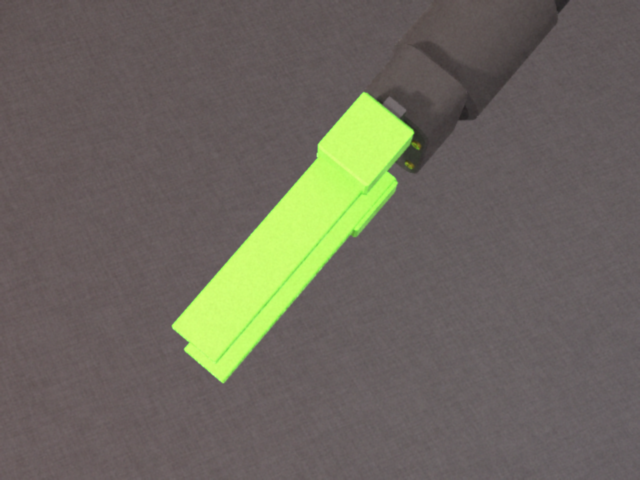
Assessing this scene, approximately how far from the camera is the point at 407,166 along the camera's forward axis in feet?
2.130

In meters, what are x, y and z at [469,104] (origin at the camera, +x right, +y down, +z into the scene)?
(0.066, -0.060, 0.624)

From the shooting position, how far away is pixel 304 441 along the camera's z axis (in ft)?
3.014

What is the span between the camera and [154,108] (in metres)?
1.104

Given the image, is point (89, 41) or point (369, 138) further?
point (89, 41)

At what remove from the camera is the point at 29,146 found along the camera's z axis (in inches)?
42.21

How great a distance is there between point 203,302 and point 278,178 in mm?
494

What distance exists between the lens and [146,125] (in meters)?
1.092

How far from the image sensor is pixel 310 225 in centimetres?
58.2

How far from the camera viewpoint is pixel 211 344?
57.1 cm

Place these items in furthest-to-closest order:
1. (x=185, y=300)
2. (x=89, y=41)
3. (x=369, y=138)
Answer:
(x=89, y=41) → (x=185, y=300) → (x=369, y=138)

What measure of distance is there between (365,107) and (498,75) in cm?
7.7

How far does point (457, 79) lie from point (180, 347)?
41.4 centimetres

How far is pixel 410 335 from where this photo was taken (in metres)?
0.977

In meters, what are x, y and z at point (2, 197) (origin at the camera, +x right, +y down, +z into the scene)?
(-0.233, -0.031, 1.039)

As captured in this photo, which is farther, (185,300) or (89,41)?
(89,41)

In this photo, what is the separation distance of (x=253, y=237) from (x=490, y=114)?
56.9cm

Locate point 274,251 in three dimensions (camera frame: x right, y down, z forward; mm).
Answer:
(-19, 5, 579)

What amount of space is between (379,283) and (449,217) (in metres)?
0.083

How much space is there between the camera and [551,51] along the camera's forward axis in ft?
3.829

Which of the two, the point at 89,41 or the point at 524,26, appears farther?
the point at 89,41

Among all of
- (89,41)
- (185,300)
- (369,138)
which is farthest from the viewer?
(89,41)

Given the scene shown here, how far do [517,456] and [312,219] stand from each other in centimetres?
39.1
